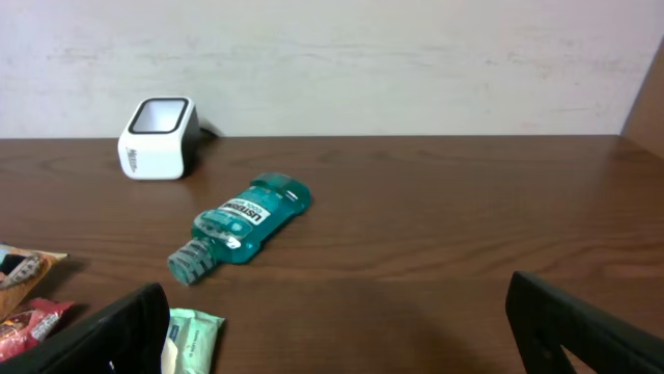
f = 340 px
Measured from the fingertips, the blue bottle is 25.8 cm away.
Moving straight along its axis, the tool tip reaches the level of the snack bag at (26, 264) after 15.8 cm.
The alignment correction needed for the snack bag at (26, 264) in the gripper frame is 26.1 cm to the left and 10.9 cm down.
